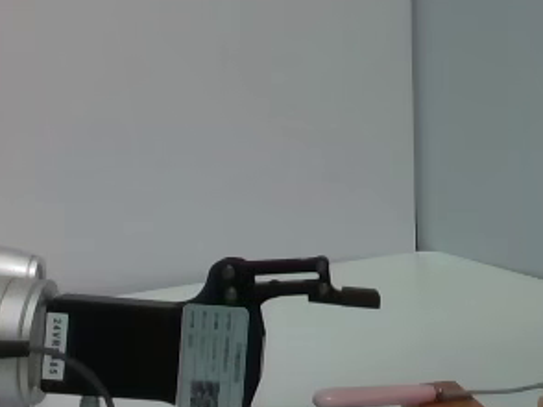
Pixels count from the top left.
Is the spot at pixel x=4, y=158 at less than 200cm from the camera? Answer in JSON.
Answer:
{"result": true}
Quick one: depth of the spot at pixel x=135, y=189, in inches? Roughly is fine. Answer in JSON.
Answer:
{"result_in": 37}
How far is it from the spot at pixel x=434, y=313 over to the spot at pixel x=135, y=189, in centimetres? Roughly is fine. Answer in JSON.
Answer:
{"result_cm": 28}
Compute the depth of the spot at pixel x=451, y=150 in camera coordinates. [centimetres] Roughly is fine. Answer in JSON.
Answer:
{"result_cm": 99}
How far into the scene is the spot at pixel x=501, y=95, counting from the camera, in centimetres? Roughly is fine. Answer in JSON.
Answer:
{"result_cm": 92}
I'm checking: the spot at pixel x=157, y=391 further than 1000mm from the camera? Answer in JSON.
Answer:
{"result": false}
